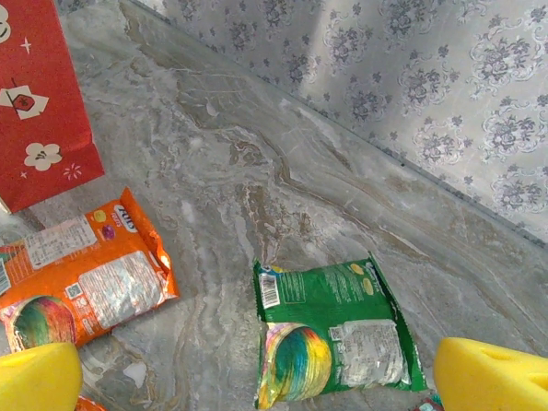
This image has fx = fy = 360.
**Question:** If the picture were gradually cropped from its right side, which of the red packet @ (25, 131) or the green packet @ (336, 335) would survive longer?
Options: the red packet | the green packet
**Answer:** the red packet

**Question:** If you extend the line from the orange packet @ (75, 278) through the green packet @ (336, 335) beyond the green packet @ (336, 335), does it keep heading left or right horizontally?
Options: right | left
**Answer:** right

**Question:** If the camera had to dodge the orange packet @ (75, 278), which way should it dodge, right or left?
Options: left | right
**Answer:** right

**Question:** If you index the photo as a matrix with rows counted from the top, does the red packet @ (25, 131) sit in an earlier row than the orange packet @ (75, 278)?
Options: yes | no
**Answer:** yes

**Question:** To make the centring error on the red packet @ (25, 131) worse, should the camera be rotated left or right?
Options: left | right
**Answer:** right

